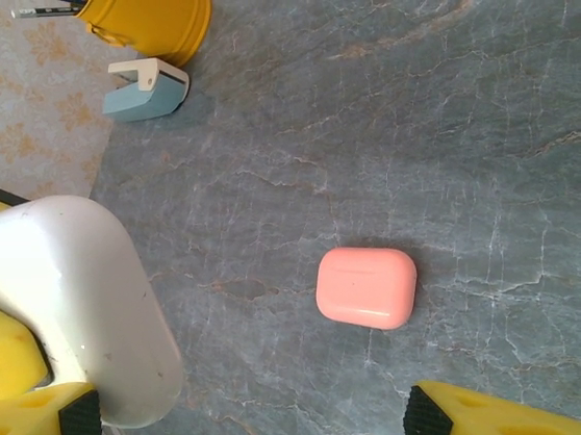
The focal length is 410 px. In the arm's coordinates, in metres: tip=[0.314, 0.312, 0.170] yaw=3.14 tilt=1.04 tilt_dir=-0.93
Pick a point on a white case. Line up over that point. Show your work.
White case: pixel (71, 302)
Spot straight below the gripper: (478, 385)
Offset right in the picture ~ -0.013 m
Offset up in the picture ~ 0.020 m
Picture right, in the arm's axes = (cos(yaw), sin(yaw)) = (cos(3.14), sin(3.14)) = (-1.000, 0.002)
Picture up, in the arm's axes = (-sin(yaw), cos(yaw)) = (-0.002, -1.000)
Move = offset right * picture right + offset up * picture up = -0.013 * (-1.000, 0.002) + 0.020 * (-0.002, -1.000) = (0.013, -0.020) m
Goal = tip + move = (0.314, 0.312) + (0.013, -0.020) = (0.327, 0.292) m
Distance to move = sqrt(0.013**2 + (-0.020)**2) = 0.024 m
Lined up before moving (within 0.02 m)? 0.024 >= 0.02, so no
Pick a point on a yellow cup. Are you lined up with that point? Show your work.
Yellow cup: pixel (149, 23)
Spot straight below the gripper: (478, 385)
Offset right in the picture ~ -0.231 m
Offset up in the picture ~ 0.343 m
Picture right, in the arm's axes = (cos(yaw), sin(yaw)) = (cos(3.14), sin(3.14)) = (-1.000, 0.002)
Picture up, in the arm's axes = (-sin(yaw), cos(yaw)) = (-0.002, -1.000)
Move = offset right * picture right + offset up * picture up = -0.231 * (-1.000, 0.002) + 0.343 * (-0.002, -1.000) = (0.230, -0.343) m
Goal = tip + move = (0.314, 0.312) + (0.230, -0.343) = (0.544, -0.031) m
Distance to move = sqrt(0.230**2 + (-0.343)**2) = 0.413 m
Lined up (within 0.02 m)? 0.413 >= 0.02, so no
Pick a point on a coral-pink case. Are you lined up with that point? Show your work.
Coral-pink case: pixel (367, 287)
Spot straight below the gripper: (478, 385)
Offset right in the picture ~ -0.042 m
Offset up in the picture ~ 0.052 m
Picture right, in the arm's axes = (cos(yaw), sin(yaw)) = (cos(3.14), sin(3.14)) = (-1.000, 0.002)
Picture up, in the arm's axes = (-sin(yaw), cos(yaw)) = (-0.002, -1.000)
Move = offset right * picture right + offset up * picture up = -0.042 * (-1.000, 0.002) + 0.052 * (-0.002, -1.000) = (0.042, -0.052) m
Goal = tip + move = (0.314, 0.312) + (0.042, -0.052) = (0.356, 0.260) m
Distance to move = sqrt(0.042**2 + (-0.052)**2) = 0.067 m
Lined up (within 0.02 m)? 0.067 >= 0.02, so no
